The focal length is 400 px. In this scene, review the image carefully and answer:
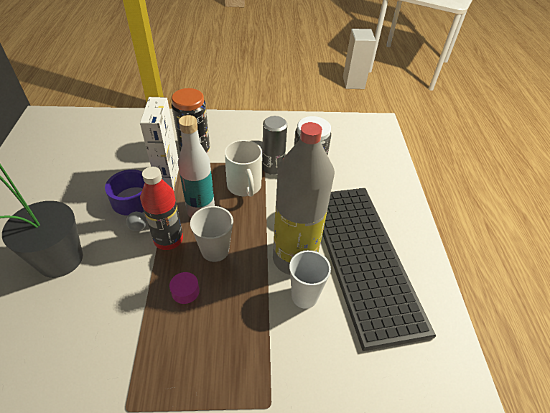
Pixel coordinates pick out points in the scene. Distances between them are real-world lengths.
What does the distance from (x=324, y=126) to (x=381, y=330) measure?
1.476 feet

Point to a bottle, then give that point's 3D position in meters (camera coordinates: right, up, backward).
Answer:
(301,197), at (0.041, 0.014, -0.607)

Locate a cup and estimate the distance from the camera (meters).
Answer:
(210,228), 0.788 meters

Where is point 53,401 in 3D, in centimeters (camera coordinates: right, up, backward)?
(-33.3, -29.2, -60.3)

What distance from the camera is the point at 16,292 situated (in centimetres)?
72.1

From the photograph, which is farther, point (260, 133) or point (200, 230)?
point (260, 133)

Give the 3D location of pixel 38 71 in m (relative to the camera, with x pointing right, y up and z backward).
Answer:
(-1.365, 0.779, -2.333)

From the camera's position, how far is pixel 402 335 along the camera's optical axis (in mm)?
679

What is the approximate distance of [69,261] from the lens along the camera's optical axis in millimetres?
729

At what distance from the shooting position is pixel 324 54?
2.59m

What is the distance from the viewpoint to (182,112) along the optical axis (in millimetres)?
880

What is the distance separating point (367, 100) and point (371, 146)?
1.32 meters

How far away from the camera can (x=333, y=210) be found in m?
0.86

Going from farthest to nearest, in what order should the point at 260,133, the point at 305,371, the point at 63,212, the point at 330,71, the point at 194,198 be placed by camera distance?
the point at 330,71, the point at 260,133, the point at 194,198, the point at 63,212, the point at 305,371

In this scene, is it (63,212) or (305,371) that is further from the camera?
(63,212)

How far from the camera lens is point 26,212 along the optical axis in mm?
712

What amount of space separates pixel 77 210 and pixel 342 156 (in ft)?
2.03

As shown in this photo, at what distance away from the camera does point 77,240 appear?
2.410ft

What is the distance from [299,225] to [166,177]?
0.36m
